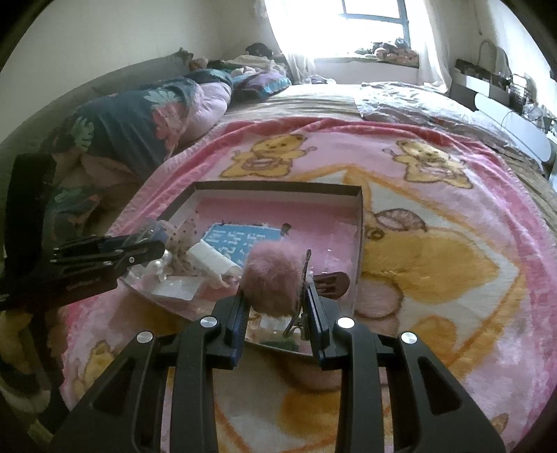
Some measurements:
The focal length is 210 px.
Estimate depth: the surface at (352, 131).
50.7 cm
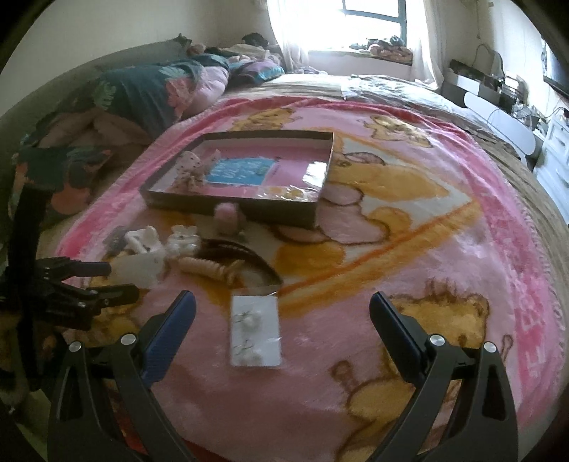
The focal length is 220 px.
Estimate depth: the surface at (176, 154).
39.6 cm
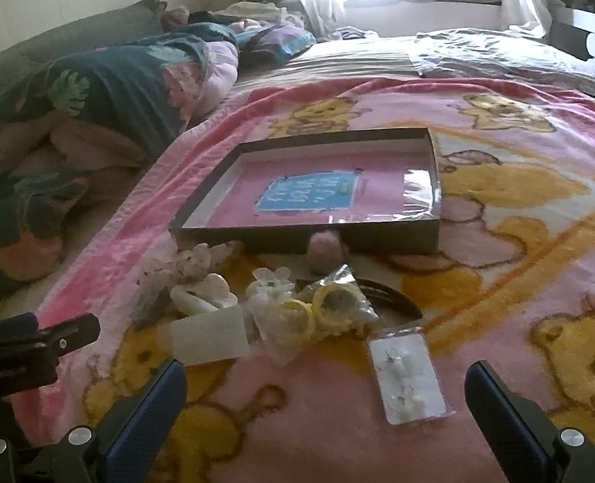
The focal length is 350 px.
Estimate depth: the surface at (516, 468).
6.2 cm
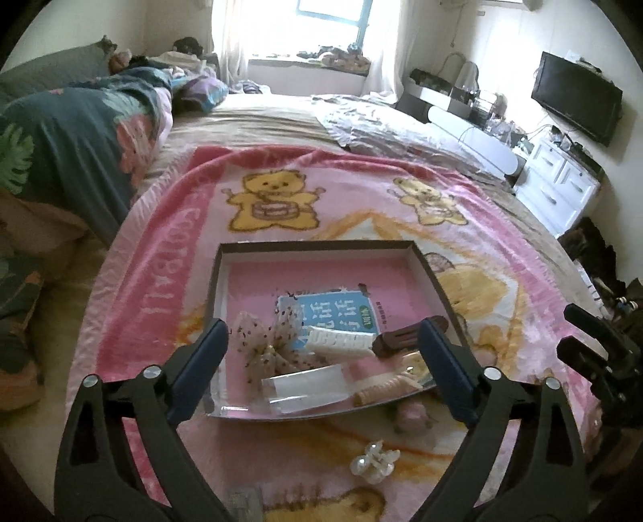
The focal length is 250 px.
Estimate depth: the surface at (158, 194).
40.6 cm
